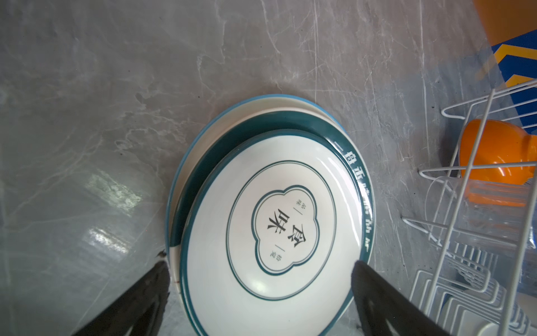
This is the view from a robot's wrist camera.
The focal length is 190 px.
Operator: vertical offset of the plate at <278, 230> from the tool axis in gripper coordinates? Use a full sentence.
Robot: The TCP, moving up or down in the gripper's own frame to center on the plate at <278, 230>, needs to go 3.8 centimetres down.
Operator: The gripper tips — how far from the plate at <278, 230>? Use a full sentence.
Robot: The plate at <278, 230> lies roughly 7.8 centimetres from the fingertips.
